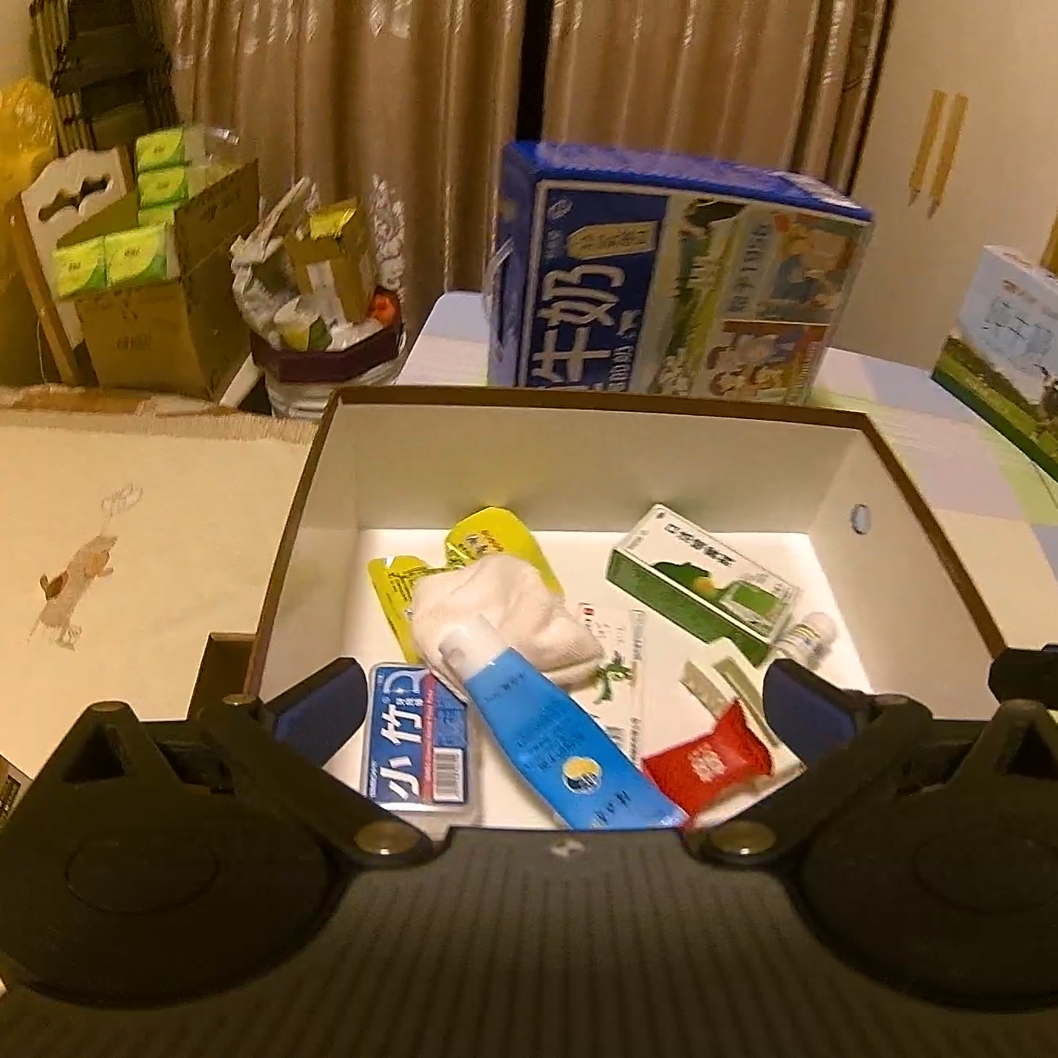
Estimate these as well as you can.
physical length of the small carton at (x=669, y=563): 4.5 inches
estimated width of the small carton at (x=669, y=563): 2.4 inches
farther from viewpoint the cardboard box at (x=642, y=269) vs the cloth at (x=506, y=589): the cardboard box
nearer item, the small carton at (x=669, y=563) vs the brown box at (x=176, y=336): the small carton
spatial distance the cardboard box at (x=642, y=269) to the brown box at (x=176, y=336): 35.7 inches
